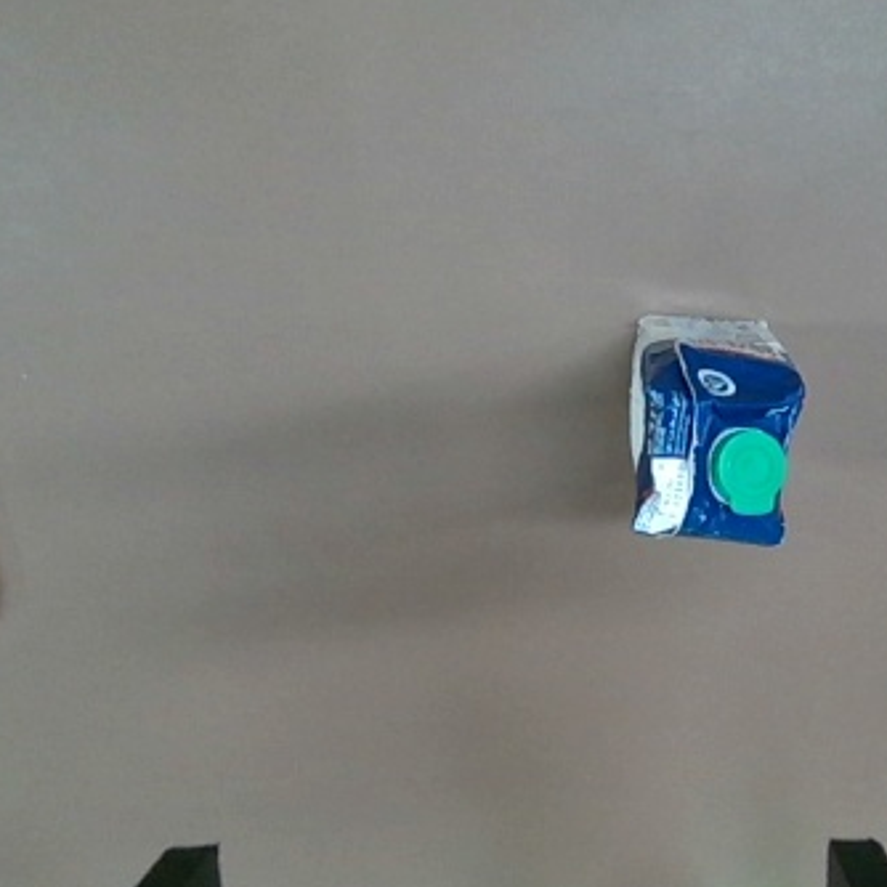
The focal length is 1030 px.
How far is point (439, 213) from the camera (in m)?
0.598
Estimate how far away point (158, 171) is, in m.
0.597
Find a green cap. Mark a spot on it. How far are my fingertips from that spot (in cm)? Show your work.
Where the fingertips would meet: pixel (524, 859), depth ≈ 16.4 cm
Green cap: pixel (750, 460), depth ≈ 42.2 cm
Ahead = object depth - fingertip depth = 42.2 - 16.4 = 25.8 cm
Right of the fingertips ≈ 7.5 cm
Down from the fingertips ≈ -7.0 cm
Distance = sqrt(ahead^2 + right^2 + down^2) = sqrt(25.8^2 + 7.5^2 + (-7.0)^2) = 27.8 cm
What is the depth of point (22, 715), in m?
0.698
